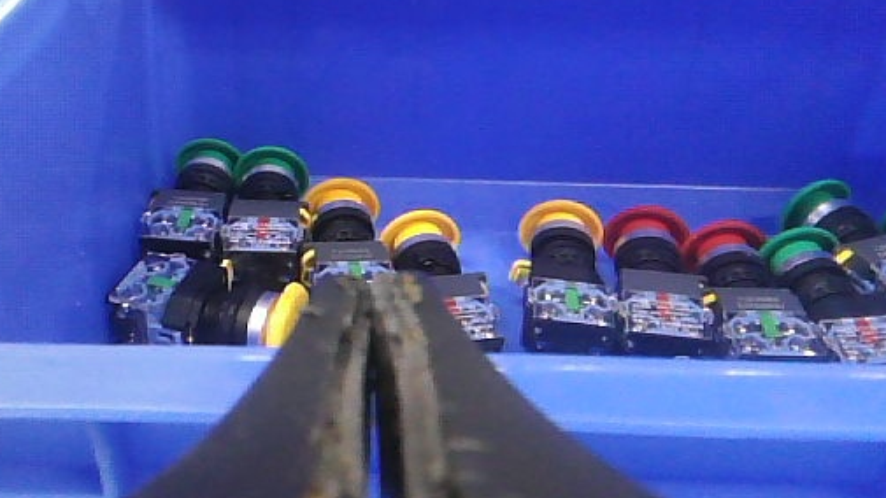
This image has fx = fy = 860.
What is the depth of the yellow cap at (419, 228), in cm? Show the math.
True span ≈ 3.4 cm
Opposite edges: (382, 232), (456, 226)
Span in pixels = √((456 − 382)² + (232 − 226)²) = 74 px
Distance = focal length × true span / span in pixels = 860 × 3.4 / 74 = 39.5 cm
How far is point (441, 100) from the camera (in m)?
0.452
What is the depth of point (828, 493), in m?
0.148
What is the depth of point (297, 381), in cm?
9.0
